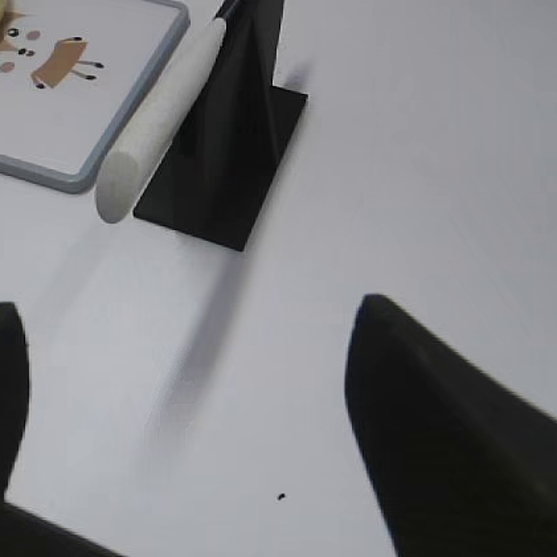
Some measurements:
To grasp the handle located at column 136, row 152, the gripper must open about 1.8 centimetres.
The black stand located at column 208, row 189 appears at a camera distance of 39.8 centimetres.
